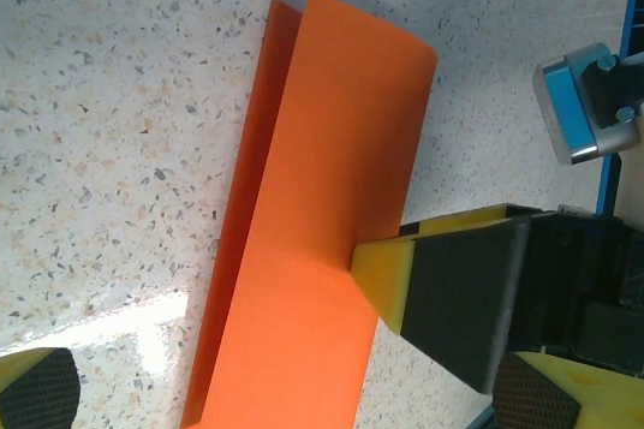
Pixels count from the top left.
the orange paper @ (331, 137) distance (gripper tips) ... 5 inches
